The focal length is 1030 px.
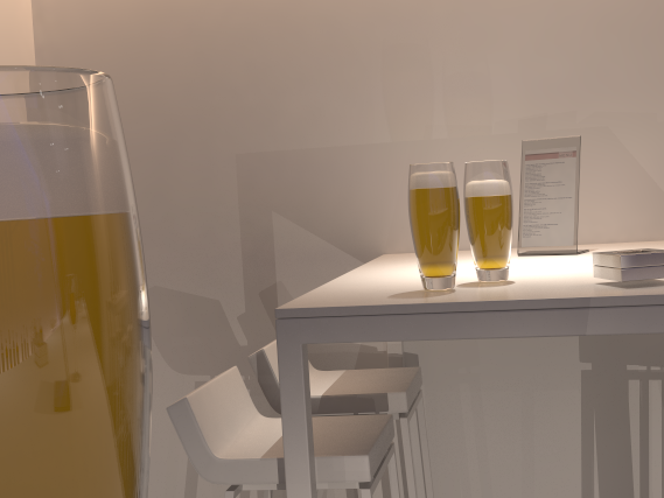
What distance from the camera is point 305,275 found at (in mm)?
3498

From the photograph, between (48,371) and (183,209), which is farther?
(183,209)

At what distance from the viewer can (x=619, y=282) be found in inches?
81.8

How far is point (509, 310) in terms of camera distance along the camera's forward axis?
6.21ft

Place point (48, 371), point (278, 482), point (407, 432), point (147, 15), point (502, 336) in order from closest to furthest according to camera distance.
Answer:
point (48, 371) < point (502, 336) < point (278, 482) < point (407, 432) < point (147, 15)

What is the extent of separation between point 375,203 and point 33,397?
10.2 feet

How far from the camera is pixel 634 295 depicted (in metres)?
1.85

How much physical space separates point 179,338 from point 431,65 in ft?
4.16

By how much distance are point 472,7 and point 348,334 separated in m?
1.73

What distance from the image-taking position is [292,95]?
11.4 ft

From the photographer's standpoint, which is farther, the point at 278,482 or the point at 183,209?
the point at 183,209

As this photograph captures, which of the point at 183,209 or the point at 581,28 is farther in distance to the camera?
the point at 183,209

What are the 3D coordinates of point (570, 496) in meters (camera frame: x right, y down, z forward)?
(0.76, 0.79, 3.38)

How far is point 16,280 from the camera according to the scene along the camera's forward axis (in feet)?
1.08

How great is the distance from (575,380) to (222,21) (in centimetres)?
166

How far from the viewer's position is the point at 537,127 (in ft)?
10.9

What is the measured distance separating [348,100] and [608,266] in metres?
1.57

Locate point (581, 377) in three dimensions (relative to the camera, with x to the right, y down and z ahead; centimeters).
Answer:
(79, 41, 335)

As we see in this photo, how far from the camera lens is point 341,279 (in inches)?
101

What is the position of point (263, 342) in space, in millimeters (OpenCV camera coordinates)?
(-236, 319, 3539)

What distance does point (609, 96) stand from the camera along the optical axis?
129 inches

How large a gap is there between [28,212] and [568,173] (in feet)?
8.98

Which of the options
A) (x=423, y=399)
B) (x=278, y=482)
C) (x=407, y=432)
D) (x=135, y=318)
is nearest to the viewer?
(x=135, y=318)
